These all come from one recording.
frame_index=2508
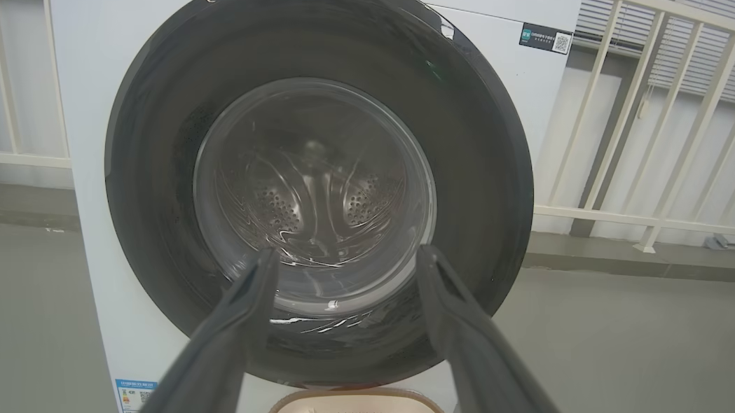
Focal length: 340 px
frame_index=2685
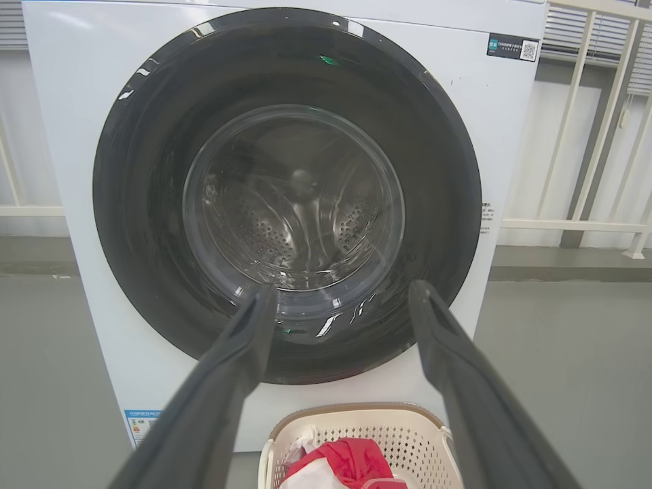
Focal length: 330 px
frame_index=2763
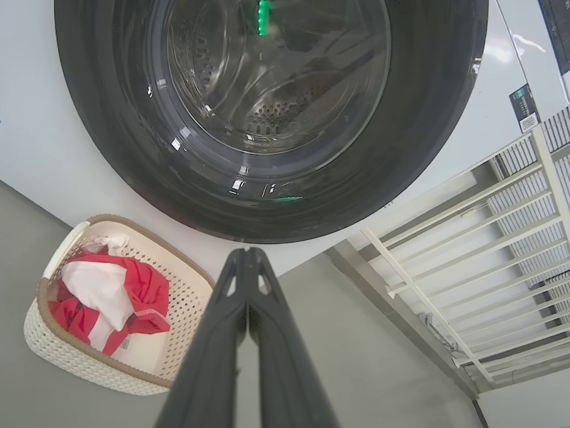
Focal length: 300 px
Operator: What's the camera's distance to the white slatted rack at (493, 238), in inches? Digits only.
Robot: 64.2
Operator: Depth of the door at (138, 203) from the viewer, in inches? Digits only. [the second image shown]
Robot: 17.0
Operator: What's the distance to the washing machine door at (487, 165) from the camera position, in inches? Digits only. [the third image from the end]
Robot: 16.9
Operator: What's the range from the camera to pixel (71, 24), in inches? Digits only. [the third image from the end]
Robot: 14.0
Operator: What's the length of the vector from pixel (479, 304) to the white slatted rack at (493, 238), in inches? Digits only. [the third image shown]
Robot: 18.8
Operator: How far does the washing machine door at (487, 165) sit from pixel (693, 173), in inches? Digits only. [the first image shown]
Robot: 63.1
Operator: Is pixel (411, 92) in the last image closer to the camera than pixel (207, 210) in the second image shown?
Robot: Yes.
